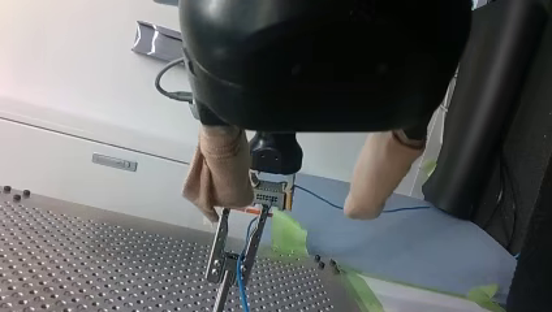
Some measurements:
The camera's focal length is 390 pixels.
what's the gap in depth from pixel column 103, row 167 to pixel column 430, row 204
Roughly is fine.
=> 0.21 meters
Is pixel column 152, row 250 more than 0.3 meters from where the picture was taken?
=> yes
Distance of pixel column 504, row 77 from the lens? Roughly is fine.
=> 1.09 meters
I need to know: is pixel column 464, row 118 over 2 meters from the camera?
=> no
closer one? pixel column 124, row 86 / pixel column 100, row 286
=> pixel column 100, row 286
